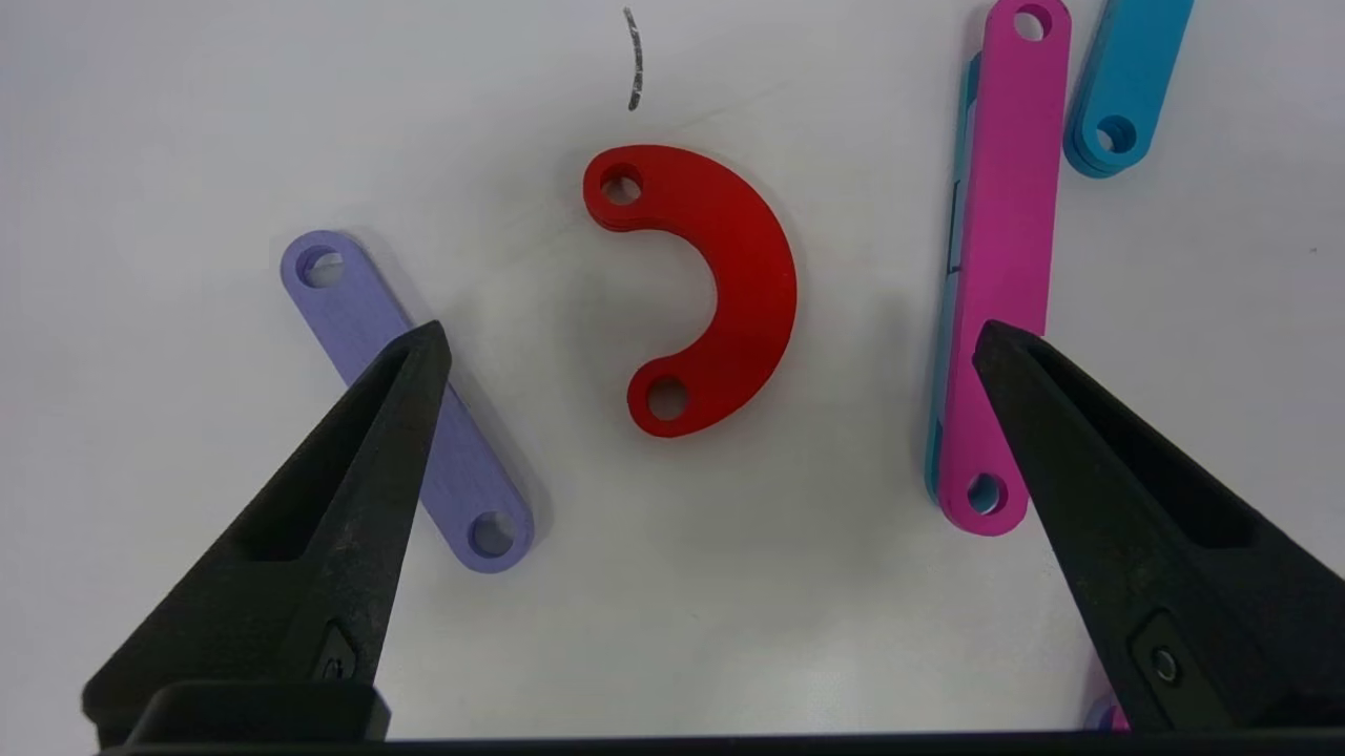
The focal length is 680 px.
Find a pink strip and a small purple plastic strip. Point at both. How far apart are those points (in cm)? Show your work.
Pink strip: at (1020, 96), depth ≈ 16.0 cm
Small purple plastic strip: at (352, 313), depth ≈ 15.2 cm
Difference across the image ≈ 16.4 cm
Depth difference = 16.0 - 15.2 = 0.8 cm
Total distance = sqrt(difference across the image^2 + depth difference^2) = sqrt(16.4^2 + 0.8^2) = 16.4 cm
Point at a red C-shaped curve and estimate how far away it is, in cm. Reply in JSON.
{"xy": [698, 203], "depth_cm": 15.9}
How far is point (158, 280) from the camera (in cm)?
15.9
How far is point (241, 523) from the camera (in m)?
0.077
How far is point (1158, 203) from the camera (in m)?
0.177
